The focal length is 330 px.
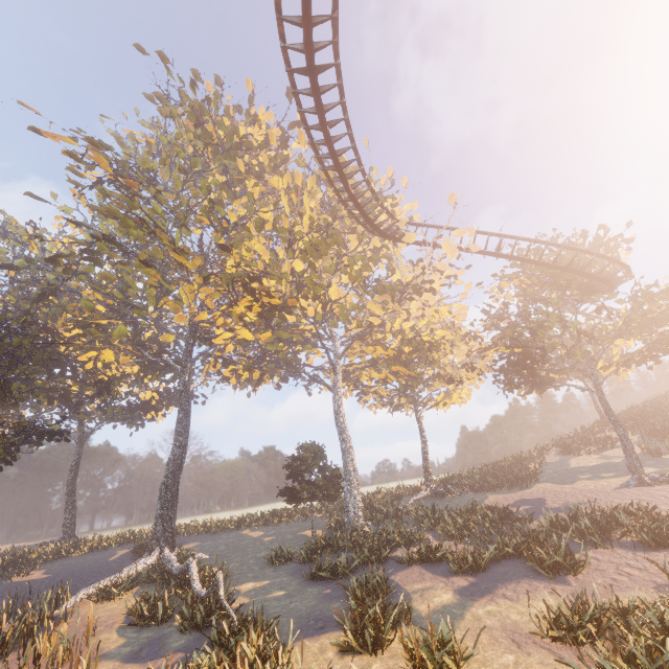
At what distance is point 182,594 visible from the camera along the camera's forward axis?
52.9 ft

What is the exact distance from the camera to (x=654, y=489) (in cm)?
2067

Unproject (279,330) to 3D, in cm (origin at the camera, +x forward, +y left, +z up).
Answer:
(2650, 435, 29)

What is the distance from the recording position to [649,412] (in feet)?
122

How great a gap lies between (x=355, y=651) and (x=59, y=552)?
3069cm

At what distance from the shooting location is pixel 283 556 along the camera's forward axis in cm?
1945

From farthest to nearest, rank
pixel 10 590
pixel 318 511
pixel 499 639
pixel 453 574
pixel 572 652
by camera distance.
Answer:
pixel 318 511 > pixel 10 590 > pixel 453 574 > pixel 499 639 > pixel 572 652

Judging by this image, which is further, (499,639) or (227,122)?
(227,122)

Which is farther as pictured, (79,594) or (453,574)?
(79,594)

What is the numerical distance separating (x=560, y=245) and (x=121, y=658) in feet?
99.1

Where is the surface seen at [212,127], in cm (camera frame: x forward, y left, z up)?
(2952, 1075, 1831)

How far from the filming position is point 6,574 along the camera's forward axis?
73.2 feet

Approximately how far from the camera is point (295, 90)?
1499cm

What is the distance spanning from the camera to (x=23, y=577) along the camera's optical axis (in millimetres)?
23109

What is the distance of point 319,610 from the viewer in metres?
13.1

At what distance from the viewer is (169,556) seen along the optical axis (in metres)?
20.4

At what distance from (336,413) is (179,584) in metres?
14.6

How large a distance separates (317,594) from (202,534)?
19453 millimetres

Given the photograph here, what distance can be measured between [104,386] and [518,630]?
33052 millimetres

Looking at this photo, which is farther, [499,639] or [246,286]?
[246,286]

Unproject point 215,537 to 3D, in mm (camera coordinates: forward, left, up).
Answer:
(27891, 9892, -16952)

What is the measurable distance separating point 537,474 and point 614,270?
1855 centimetres

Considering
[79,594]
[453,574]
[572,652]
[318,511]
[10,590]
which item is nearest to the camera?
[572,652]
